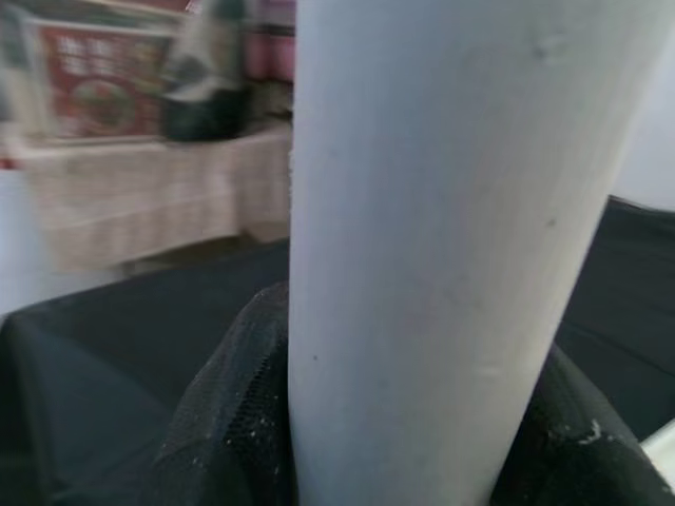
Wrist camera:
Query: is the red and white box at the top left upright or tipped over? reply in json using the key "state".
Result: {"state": "upright"}
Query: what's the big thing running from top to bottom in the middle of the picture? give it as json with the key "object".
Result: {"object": "smooth pale grey-white cylinder"}
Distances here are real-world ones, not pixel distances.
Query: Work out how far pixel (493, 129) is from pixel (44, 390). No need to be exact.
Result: Roughly 329 millimeters
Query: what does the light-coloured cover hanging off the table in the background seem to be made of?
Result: it looks like it's made of fabric.
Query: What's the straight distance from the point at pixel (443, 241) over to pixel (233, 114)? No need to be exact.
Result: Roughly 965 millimeters
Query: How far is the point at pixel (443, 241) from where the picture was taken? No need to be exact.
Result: Roughly 51 millimeters
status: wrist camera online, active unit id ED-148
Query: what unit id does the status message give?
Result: it's ED-148
